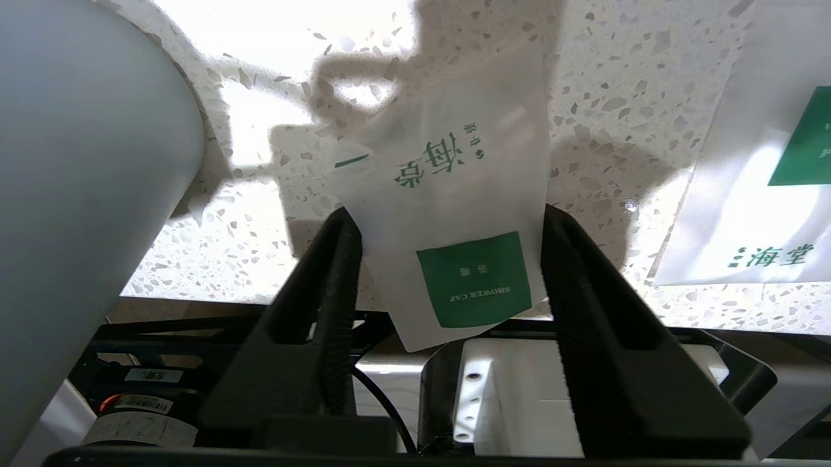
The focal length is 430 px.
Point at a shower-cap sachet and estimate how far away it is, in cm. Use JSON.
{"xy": [454, 220], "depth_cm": 12.2}
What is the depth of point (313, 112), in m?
0.118
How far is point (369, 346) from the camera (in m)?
0.310
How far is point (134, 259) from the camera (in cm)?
9.4
